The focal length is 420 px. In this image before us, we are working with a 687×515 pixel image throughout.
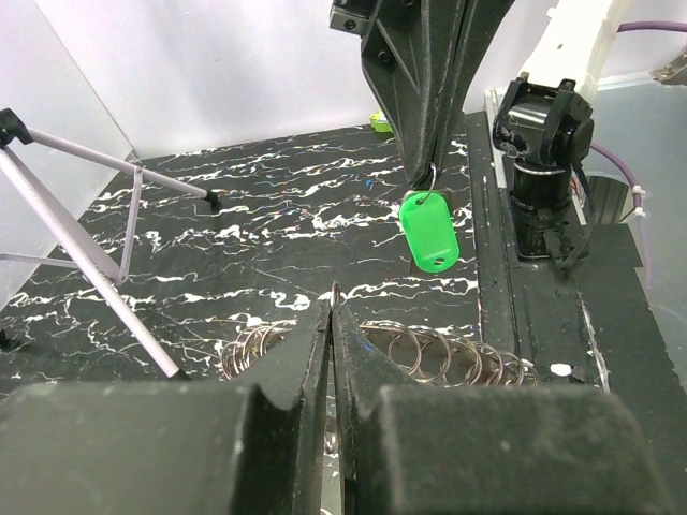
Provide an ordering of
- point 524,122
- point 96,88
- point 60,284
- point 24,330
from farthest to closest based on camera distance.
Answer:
point 96,88
point 60,284
point 24,330
point 524,122

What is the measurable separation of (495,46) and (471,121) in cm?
11.7

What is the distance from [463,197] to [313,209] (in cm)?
21.0

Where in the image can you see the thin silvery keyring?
[337,293]

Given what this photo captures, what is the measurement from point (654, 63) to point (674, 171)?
0.821 feet

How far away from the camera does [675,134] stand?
539mm

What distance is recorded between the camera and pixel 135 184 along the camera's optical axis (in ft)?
1.823

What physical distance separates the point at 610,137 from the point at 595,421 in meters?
0.667

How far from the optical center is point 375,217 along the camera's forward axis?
1.876ft

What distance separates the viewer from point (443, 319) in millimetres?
435

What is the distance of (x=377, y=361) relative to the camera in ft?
0.297

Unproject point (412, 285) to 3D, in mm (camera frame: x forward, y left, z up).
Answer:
(475, -87, -28)

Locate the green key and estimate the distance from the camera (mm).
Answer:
(430,232), 198 mm

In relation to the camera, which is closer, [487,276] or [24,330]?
[487,276]

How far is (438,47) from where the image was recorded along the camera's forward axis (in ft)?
0.540

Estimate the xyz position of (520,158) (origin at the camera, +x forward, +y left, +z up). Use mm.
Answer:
(452, -199, 111)

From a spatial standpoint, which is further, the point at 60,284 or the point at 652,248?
the point at 60,284

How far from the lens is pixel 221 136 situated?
0.853 m

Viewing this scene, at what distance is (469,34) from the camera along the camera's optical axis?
0.165m
